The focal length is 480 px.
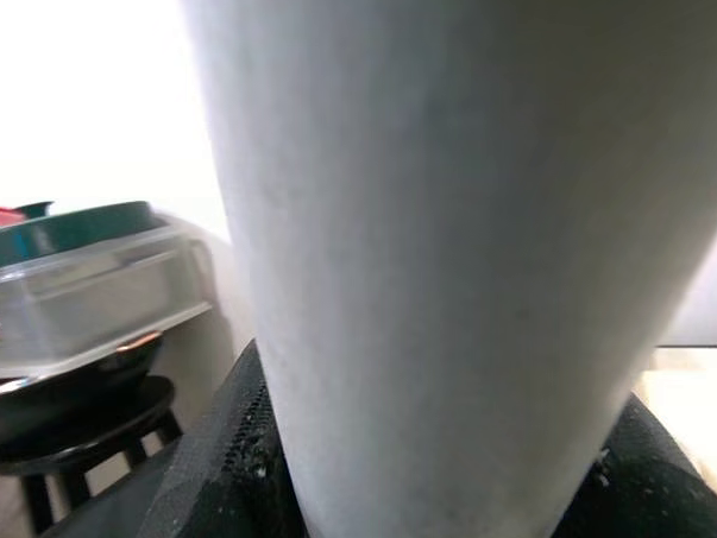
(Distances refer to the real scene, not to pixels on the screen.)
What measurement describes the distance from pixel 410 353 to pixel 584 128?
0.03m

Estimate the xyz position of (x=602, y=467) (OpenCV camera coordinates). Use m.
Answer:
(0.032, 0.026, 0.064)

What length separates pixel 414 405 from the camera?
5.5 centimetres

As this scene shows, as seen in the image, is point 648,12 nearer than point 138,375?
Yes

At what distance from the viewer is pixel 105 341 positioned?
2.255 feet

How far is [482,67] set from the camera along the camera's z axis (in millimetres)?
39

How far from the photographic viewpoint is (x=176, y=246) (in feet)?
2.59

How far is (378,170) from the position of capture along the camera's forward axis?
0.04 metres

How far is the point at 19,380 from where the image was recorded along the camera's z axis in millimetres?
607

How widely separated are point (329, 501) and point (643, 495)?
4.0 cm

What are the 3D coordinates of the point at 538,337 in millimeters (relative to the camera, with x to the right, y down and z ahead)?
(19, 7, 50)

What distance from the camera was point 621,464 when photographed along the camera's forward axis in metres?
0.06

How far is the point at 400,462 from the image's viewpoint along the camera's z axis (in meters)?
0.06

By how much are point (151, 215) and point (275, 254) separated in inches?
32.29

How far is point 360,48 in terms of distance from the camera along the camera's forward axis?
0.04 m

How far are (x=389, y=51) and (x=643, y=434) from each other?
6.1cm

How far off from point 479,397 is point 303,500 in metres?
0.03

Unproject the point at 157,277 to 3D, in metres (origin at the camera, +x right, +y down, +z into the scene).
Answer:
(-0.318, 0.013, 0.763)

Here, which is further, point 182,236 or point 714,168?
point 182,236

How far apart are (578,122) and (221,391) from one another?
0.06m

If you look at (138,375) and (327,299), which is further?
(138,375)
